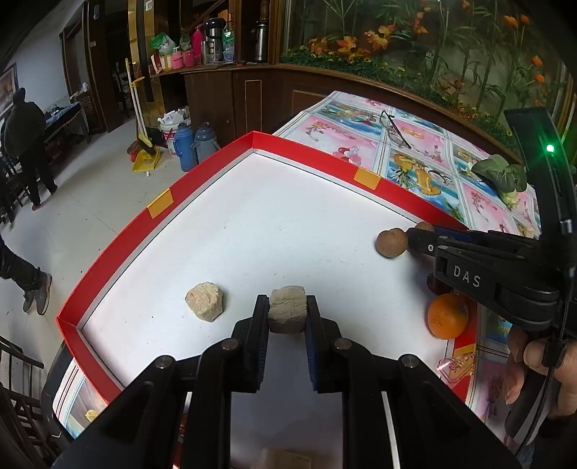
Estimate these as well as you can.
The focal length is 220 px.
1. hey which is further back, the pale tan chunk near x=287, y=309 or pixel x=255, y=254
pixel x=255, y=254
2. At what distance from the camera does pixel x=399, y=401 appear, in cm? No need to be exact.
5
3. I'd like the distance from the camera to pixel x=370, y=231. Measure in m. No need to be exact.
0.18
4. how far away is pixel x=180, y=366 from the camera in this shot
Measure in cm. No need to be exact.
7
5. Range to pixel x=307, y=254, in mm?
160
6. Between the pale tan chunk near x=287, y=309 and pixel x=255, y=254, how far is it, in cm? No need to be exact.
6
